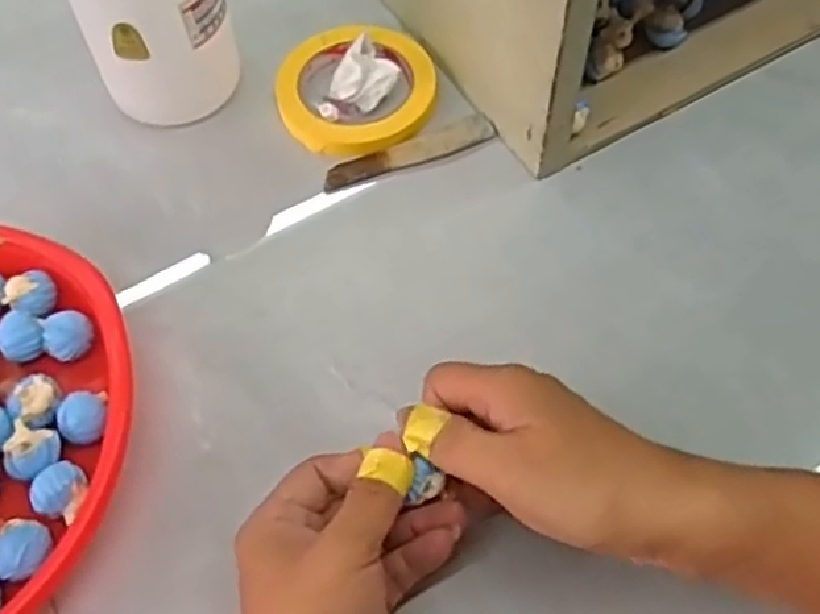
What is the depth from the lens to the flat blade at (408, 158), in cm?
57.6
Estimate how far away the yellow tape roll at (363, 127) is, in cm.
60.7
